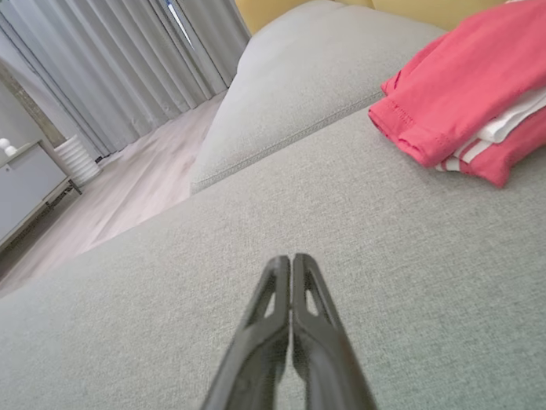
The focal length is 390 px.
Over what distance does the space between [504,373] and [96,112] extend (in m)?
4.299

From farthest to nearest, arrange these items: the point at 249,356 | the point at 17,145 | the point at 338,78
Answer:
the point at 17,145 → the point at 338,78 → the point at 249,356

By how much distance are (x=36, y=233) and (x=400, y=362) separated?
121.20 inches

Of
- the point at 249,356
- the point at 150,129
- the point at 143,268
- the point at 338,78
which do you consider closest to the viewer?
the point at 249,356

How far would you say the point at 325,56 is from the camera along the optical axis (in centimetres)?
82.0

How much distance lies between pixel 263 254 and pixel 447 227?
0.128 metres

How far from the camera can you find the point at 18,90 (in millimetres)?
3138

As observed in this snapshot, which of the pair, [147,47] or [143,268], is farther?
[147,47]

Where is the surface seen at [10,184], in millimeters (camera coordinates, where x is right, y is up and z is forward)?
(-1680, 126, 2513)

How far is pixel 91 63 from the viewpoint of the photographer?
3711mm

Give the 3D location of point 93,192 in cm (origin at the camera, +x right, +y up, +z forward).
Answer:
(-131.2, 8.6, 287.6)

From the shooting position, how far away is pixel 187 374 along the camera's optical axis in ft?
0.742

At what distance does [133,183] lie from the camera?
2.517 meters

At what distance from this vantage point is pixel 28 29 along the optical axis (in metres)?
3.585

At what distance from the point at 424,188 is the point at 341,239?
6.5 centimetres

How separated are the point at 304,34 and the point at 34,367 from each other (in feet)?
3.737

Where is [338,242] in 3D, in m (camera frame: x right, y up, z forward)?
(0.043, -0.025, 0.252)

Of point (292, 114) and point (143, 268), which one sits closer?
point (143, 268)

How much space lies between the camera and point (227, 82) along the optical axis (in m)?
3.747

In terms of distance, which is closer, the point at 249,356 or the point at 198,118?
the point at 249,356

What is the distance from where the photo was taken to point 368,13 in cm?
108.3

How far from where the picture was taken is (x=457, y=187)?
24.1 centimetres

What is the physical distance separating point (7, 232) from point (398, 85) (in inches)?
103.45
